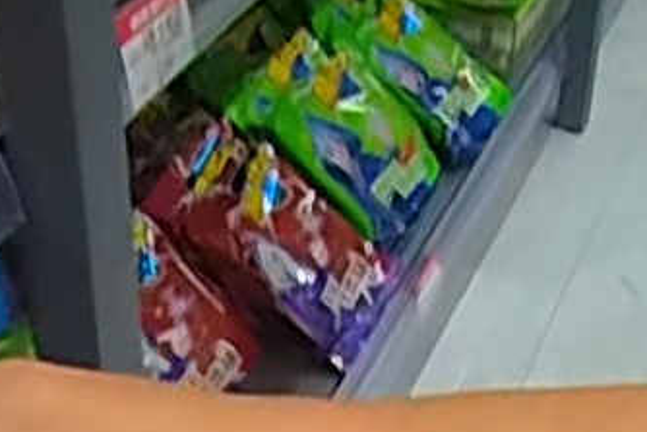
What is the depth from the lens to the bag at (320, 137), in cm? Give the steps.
Opposite edges: (254, 71), (420, 212)
Real span parallel to the image plane ≈ 16.6 cm
Apparent span = √((420 − 254)² + (212 − 71)²) = 218 px
Focal length ≈ 1380 px
Distance from the camera = focal length × real span / apparent span = 1380 × 16.6 / 218 = 105.1 cm
